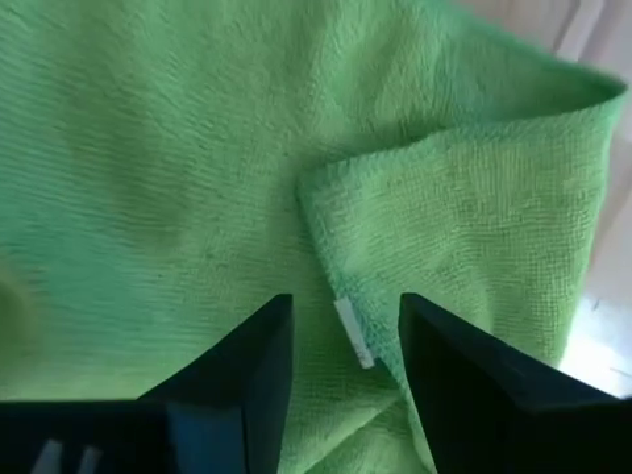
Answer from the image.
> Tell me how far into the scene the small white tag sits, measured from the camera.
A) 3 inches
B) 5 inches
B
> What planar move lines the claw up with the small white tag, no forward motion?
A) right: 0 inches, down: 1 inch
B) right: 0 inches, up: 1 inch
A
